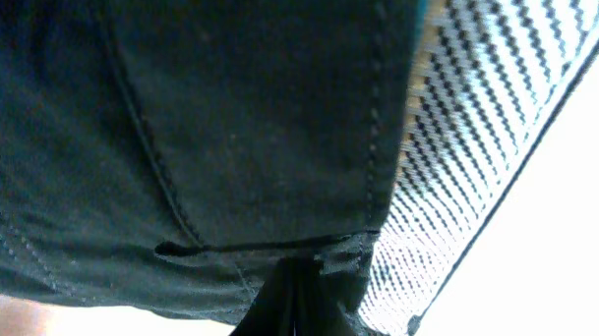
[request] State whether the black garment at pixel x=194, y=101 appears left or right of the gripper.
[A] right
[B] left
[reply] B
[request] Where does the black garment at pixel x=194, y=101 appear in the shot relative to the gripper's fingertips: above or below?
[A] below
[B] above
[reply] B
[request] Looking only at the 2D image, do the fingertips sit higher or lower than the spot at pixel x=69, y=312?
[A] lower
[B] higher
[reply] B
